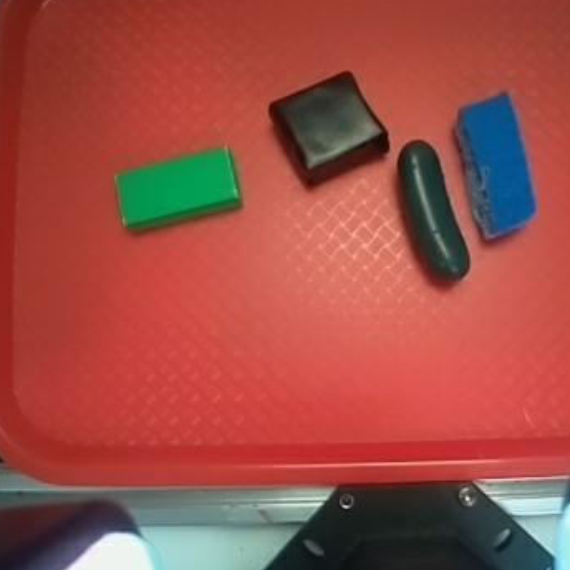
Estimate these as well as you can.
the green block actual length:
0.062 m
estimated depth of the green block:
0.278 m
width of the green block:
0.032 m
